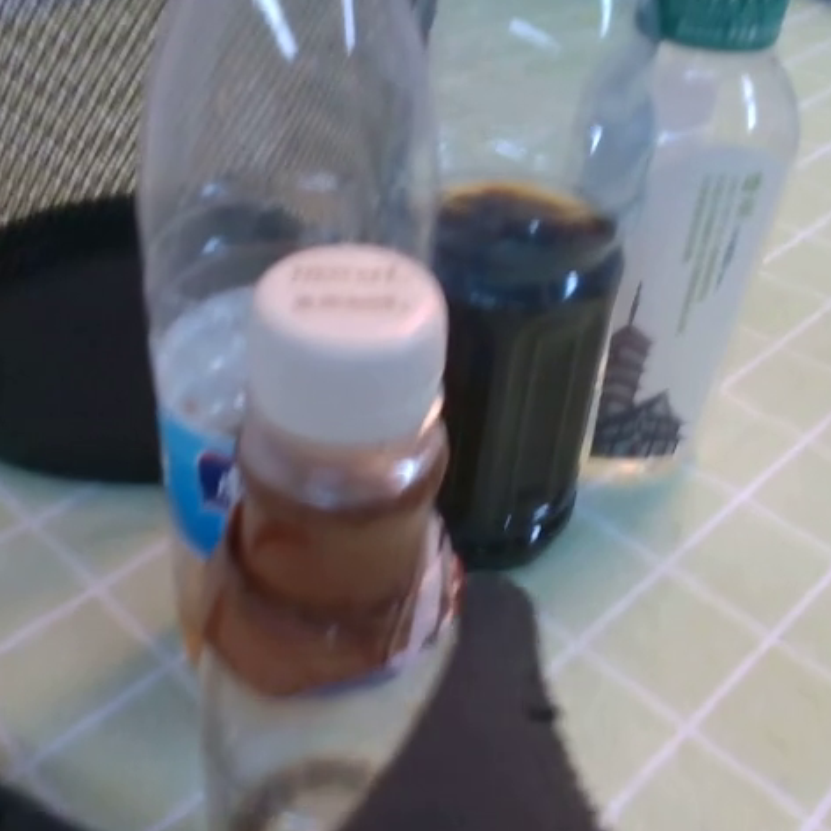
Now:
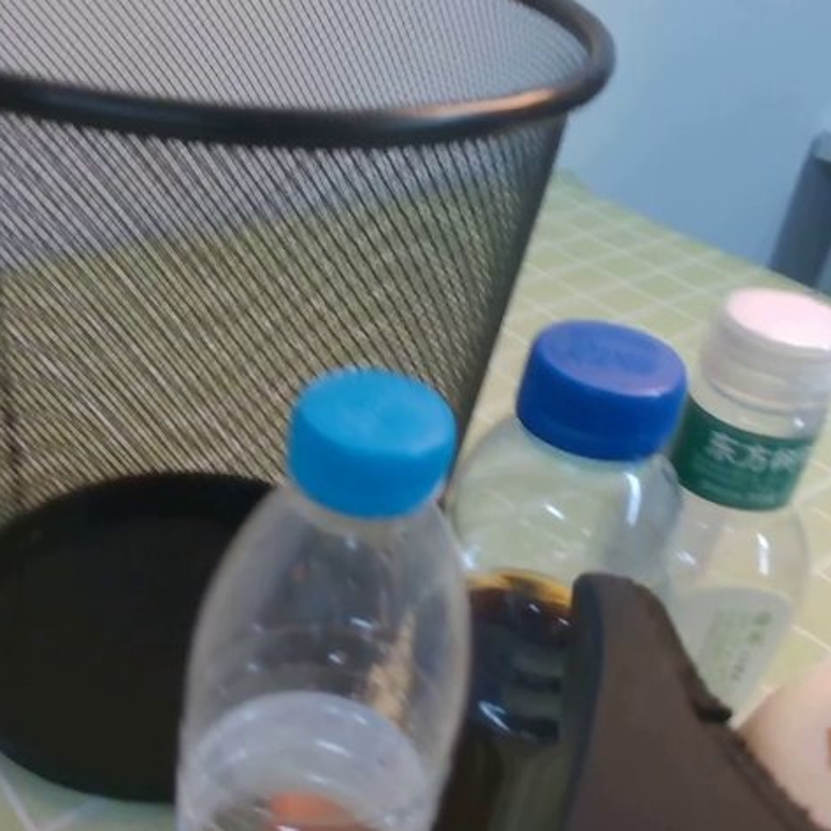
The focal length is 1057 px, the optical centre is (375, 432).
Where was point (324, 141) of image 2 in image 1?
out of view
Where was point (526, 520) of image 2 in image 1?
[489, 52]
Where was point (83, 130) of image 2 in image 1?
out of view
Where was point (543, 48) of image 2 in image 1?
out of view
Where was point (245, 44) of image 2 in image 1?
out of view
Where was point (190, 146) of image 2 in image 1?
out of view
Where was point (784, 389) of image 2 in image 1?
out of view
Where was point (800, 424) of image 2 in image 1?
out of view
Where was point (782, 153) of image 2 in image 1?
out of view
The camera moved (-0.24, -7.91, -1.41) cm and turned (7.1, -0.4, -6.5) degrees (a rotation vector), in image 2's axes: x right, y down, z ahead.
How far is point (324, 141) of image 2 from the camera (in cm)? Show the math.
Match in image 1: out of view, so can't triangulate
Depth ≈ 22.5 cm
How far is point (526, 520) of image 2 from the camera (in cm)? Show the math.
Match in image 1: (489, 52)
Lens distortion: small
Corrected for the turn = (489, 52) rotated by (-7.1, 0.4, 6.5) degrees = (526, 209)
Shift in y = 209 - 520 = -311 px
Pixels from centre = 209 - 432 = -223 px
Depth = (focal length · move down - pixels from centre · move ahead) / shift = (1057 · (-7.91) - (-223) · (-1.41)) / (-311) = (-8360.87 - 314.43) / (-311) = -8675.3 / (-311) = 27.9 cm
